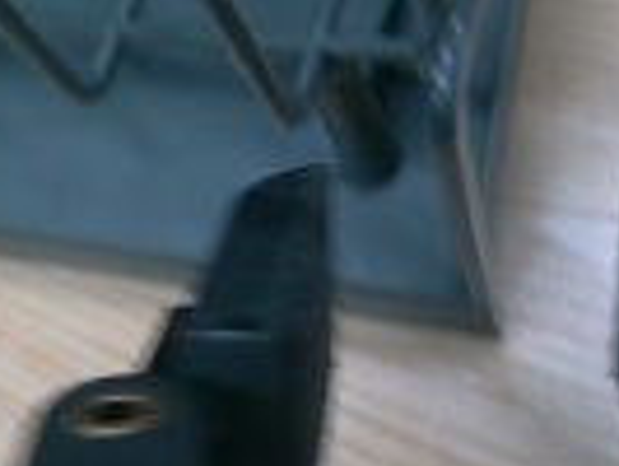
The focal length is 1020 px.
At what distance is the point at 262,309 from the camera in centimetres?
8.0

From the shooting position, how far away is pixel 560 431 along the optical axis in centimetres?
13.9

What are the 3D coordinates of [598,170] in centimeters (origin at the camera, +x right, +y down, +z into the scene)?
(4.5, -1.0, 15.3)

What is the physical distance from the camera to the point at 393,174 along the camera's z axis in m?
0.13

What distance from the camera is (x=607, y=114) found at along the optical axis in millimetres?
157

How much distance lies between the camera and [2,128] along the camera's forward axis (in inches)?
6.63

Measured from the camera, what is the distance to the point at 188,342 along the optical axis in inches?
3.03

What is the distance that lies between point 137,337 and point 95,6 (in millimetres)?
56

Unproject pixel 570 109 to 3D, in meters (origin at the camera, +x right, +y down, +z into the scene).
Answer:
(0.042, -0.020, 0.159)

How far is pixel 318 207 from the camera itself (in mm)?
98

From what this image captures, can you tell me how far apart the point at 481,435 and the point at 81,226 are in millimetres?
68

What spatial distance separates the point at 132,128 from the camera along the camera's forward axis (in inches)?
6.32

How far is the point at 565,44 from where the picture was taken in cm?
16.4

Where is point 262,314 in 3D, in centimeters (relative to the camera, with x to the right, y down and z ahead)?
(-0.3, 0.6, 7.9)
